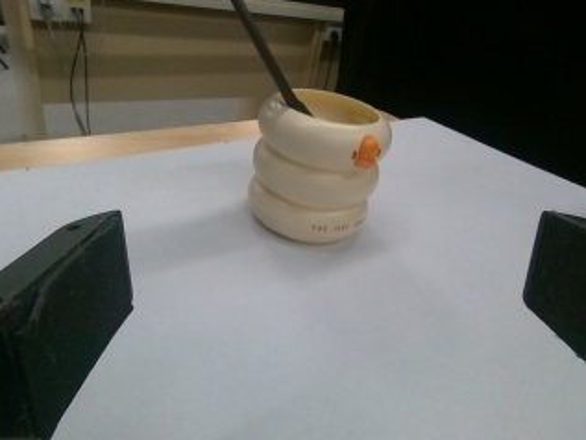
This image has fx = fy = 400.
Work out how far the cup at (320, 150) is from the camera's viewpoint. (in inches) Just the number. 10.8
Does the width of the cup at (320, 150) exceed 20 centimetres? no
